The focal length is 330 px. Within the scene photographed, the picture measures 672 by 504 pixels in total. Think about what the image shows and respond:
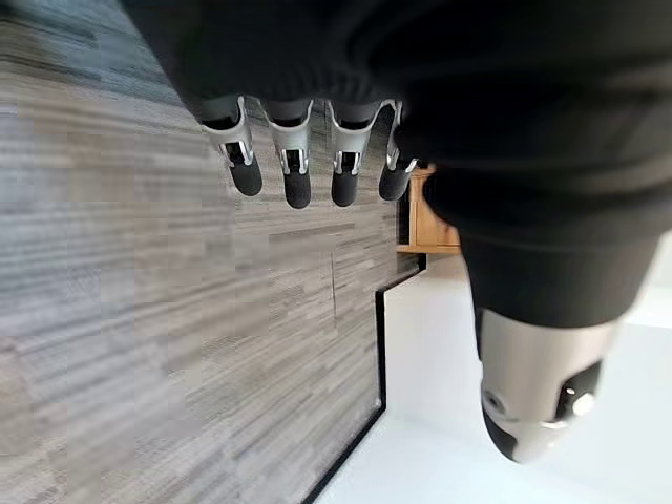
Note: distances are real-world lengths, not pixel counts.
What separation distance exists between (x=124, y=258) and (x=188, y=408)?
14.56 inches

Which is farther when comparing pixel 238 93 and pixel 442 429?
pixel 442 429

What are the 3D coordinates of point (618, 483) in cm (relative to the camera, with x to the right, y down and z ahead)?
(84.9, 65.6, 100.4)

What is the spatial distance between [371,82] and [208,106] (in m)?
0.056

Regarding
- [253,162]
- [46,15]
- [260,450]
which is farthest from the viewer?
[260,450]

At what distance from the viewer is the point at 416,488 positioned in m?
1.129

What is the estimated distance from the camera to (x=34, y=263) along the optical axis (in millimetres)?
510

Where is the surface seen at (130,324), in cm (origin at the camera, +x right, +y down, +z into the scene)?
(-41.4, 10.6, 64.4)

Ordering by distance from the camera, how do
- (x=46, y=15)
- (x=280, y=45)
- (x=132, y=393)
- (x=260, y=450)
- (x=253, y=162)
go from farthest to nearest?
(x=260, y=450) > (x=132, y=393) > (x=46, y=15) > (x=253, y=162) > (x=280, y=45)

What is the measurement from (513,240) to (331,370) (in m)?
1.215

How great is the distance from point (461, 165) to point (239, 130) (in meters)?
0.090

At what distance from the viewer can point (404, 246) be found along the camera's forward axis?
1.634m

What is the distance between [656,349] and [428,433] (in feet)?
2.750

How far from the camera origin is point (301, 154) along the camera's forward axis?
0.153 metres

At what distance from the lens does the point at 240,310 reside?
33.97 inches

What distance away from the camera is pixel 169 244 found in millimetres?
695

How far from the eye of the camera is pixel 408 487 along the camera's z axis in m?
1.137

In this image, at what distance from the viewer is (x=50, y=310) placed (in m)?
0.534

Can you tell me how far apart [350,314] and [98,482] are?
0.874 m

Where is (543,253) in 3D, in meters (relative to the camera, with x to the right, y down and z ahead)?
(0.038, -0.003, 0.062)

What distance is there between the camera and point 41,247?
1.694ft

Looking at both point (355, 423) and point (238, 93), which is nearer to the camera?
point (238, 93)

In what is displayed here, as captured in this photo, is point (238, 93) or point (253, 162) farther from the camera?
point (253, 162)
